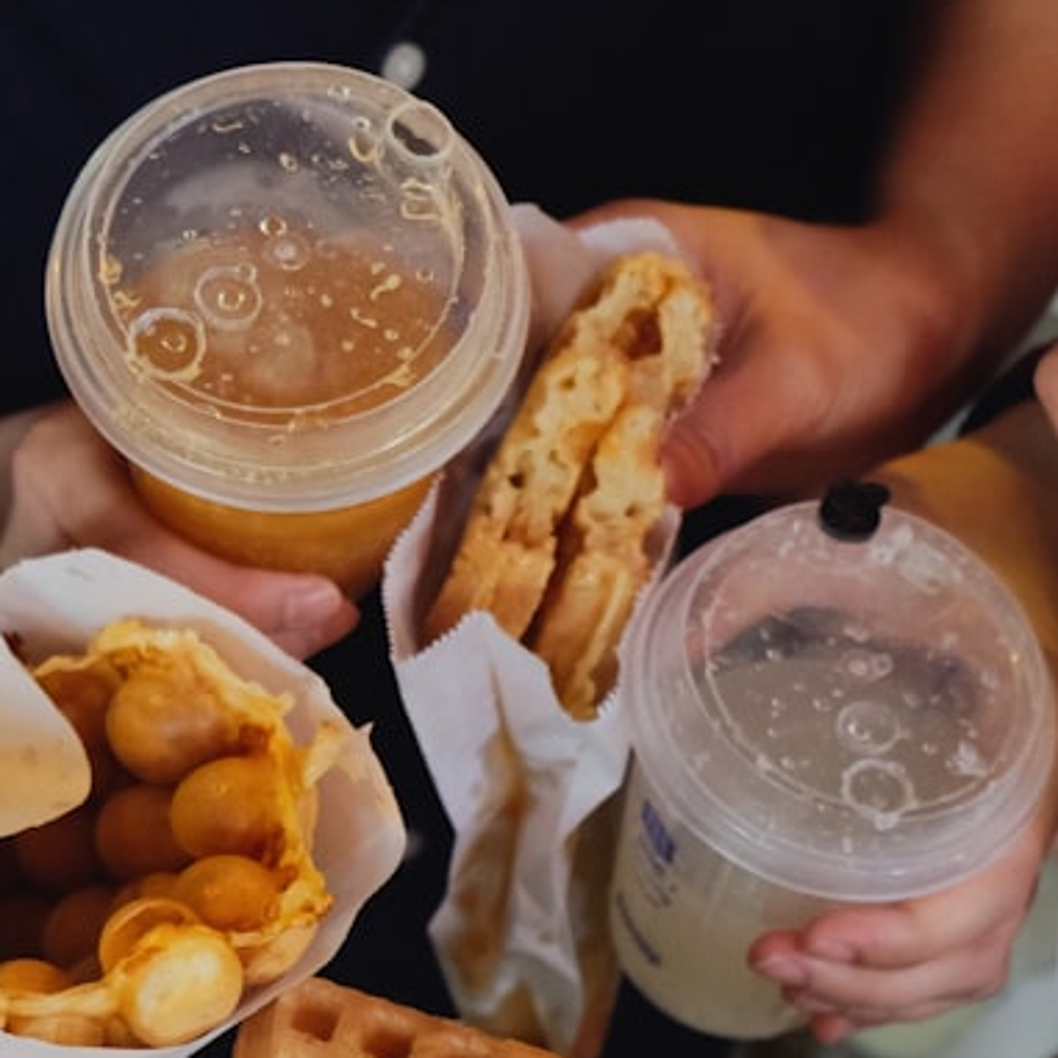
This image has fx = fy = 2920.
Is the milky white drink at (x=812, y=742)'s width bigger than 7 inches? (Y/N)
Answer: N
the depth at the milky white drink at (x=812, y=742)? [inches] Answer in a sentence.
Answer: In this image, the depth of the milky white drink at (x=812, y=742) is roughly 24.2 inches.
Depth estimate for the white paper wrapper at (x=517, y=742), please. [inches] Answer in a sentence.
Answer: The white paper wrapper at (x=517, y=742) lies at roughly 24.6 inches from the camera.
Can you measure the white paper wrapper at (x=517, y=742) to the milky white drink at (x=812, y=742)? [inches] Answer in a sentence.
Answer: The distance separating the white paper wrapper at (x=517, y=742) and the milky white drink at (x=812, y=742) is roughly 2.4 inches.
